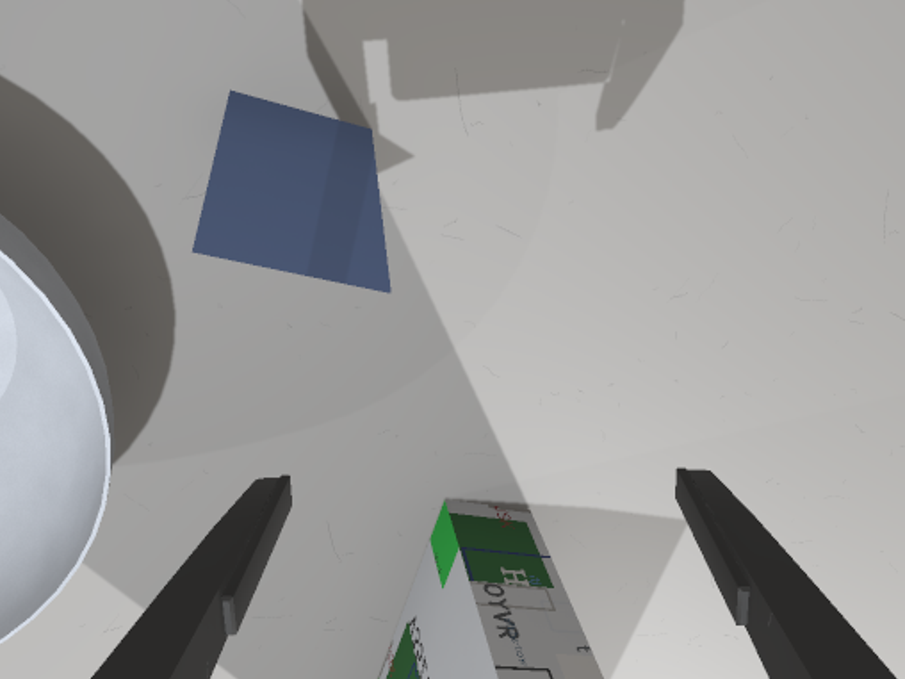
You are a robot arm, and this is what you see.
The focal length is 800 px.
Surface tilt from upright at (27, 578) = 15°
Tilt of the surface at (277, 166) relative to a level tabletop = 78°
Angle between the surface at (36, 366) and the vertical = 49°
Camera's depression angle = 60°
